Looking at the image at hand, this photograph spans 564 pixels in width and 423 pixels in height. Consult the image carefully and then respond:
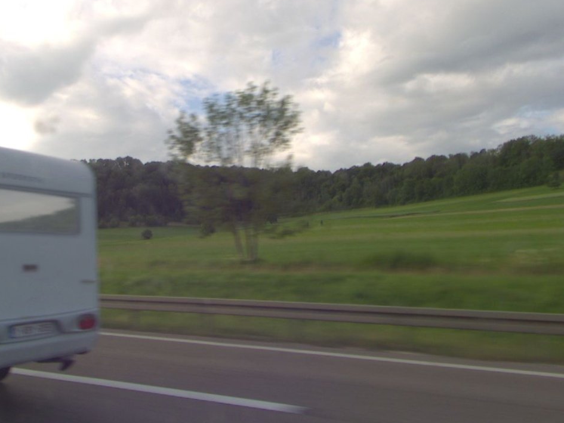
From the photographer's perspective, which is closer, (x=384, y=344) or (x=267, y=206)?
(x=384, y=344)

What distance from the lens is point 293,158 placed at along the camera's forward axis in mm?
32032

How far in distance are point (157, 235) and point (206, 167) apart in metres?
25.1

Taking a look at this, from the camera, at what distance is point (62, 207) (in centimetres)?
433

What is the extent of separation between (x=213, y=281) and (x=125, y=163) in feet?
48.2

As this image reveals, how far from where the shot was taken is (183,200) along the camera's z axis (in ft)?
111

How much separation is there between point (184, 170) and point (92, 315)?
28.5m

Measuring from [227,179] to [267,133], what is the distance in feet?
11.5

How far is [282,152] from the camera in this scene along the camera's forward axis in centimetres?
3165

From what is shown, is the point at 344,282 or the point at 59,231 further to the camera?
the point at 344,282

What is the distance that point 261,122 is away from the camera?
29.9 meters

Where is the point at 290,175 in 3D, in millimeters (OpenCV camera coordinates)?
(336, -1780, 30437)

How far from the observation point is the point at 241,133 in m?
34.2

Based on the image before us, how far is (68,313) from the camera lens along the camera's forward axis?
4291 millimetres

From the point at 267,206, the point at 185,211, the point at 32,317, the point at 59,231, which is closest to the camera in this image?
the point at 32,317

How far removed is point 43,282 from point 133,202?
1.38 meters

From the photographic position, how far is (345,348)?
10.7 m

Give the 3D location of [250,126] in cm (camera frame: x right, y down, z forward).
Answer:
(-166, -416, 3003)

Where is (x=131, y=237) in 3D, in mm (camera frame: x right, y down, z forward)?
(-1441, 231, 5456)

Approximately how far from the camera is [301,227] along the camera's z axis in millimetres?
31989

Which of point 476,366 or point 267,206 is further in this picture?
point 267,206

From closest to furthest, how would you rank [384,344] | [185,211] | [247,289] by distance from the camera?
1. [384,344]
2. [247,289]
3. [185,211]

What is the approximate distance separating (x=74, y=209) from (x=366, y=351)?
6905 millimetres
